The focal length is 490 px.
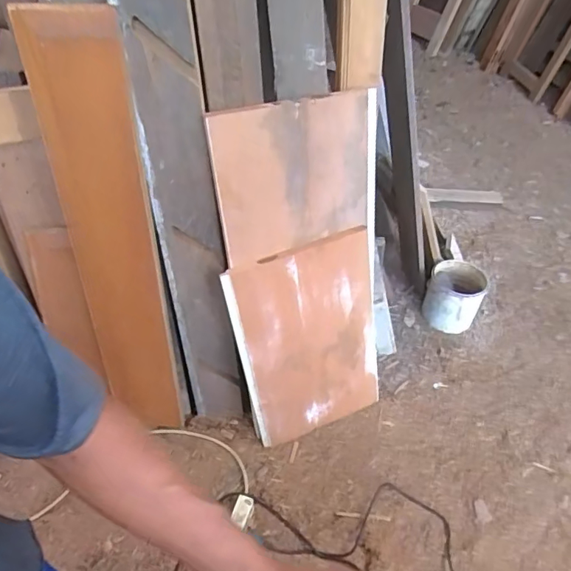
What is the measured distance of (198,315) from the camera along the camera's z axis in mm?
1172

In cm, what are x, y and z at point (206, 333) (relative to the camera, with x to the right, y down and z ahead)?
(-19.6, 11.9, 120.8)

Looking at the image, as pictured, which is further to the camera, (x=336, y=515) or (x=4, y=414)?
(x=336, y=515)

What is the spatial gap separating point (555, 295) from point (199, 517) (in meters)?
1.708

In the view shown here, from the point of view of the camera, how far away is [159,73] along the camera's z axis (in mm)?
842

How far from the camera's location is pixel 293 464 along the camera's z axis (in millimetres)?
1311

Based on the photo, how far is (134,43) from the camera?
805 mm

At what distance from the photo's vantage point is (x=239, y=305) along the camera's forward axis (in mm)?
1092

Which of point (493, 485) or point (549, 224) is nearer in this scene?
point (493, 485)

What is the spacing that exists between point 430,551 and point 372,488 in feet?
0.623

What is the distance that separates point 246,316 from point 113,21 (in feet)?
2.040

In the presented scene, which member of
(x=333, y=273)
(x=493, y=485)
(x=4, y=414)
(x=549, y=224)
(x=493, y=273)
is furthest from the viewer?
(x=549, y=224)

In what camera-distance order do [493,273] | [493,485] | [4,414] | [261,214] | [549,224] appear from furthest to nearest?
[549,224] > [493,273] > [493,485] > [261,214] > [4,414]

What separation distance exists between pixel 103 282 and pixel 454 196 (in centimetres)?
151.4

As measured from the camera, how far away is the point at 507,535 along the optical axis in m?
1.194

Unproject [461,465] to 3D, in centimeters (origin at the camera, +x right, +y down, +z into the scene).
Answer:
(47.4, 48.3, 131.5)

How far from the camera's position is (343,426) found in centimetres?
138.3

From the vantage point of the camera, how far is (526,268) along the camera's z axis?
1.861 m

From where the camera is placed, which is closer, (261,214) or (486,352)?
(261,214)

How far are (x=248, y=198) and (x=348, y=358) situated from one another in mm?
528

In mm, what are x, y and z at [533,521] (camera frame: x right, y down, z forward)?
(616, 586, 1212)

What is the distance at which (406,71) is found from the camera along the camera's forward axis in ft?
3.831

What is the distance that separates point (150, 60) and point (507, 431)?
4.236 ft
